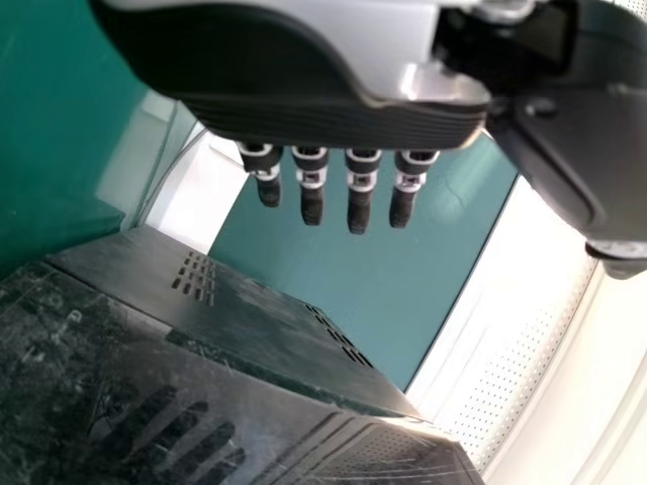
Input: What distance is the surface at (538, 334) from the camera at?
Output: 38.9 in
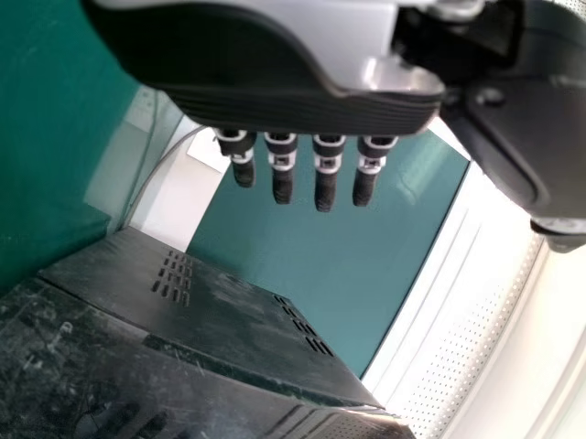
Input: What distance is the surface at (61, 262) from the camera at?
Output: 9.2 in
